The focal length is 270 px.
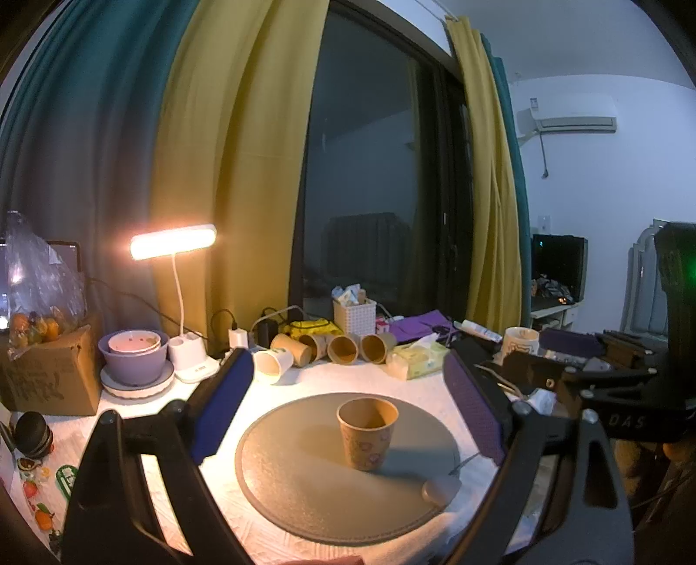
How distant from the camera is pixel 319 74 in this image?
2.429 feet

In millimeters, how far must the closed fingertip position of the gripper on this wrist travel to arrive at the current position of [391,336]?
555

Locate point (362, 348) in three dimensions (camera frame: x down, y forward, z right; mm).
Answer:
(165, 642, 38)

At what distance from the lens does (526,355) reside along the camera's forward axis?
0.130 meters

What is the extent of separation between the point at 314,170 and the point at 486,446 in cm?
84.6

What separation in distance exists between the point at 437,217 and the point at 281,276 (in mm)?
921

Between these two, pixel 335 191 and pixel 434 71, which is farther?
pixel 434 71

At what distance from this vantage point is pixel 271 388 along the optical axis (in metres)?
0.489

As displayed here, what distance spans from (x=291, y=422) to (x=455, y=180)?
4.286 ft

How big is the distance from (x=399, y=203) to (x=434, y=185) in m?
0.300

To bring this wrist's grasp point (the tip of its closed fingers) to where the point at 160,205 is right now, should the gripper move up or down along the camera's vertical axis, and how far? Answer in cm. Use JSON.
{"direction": "up", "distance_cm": 18.8}

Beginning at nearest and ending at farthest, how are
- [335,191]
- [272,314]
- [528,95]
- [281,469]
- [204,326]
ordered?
[281,469], [204,326], [272,314], [335,191], [528,95]

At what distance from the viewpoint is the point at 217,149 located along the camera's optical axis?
49.1 cm

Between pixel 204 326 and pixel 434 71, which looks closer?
pixel 204 326

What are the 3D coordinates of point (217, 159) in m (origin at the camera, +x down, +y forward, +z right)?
(-0.274, 0.502, -0.290)

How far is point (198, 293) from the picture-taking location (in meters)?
0.524

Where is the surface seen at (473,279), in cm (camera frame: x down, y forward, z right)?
(-1.1, 118.3, 61.1)

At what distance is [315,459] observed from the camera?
30.1cm

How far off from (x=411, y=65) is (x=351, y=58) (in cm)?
49.3

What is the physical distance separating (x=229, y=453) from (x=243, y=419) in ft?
0.289

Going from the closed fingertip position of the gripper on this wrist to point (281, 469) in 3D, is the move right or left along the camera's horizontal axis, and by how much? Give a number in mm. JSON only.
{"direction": "left", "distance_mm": 85}

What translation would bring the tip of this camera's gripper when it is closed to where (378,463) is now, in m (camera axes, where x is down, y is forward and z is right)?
(0.195, 0.149, 0.040)

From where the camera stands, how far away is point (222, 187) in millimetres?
544

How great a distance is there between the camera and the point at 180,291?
1.510 feet

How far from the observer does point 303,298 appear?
0.826m

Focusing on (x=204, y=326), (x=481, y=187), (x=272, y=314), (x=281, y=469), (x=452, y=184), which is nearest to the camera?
(x=281, y=469)

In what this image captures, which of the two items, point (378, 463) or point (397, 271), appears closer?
point (378, 463)
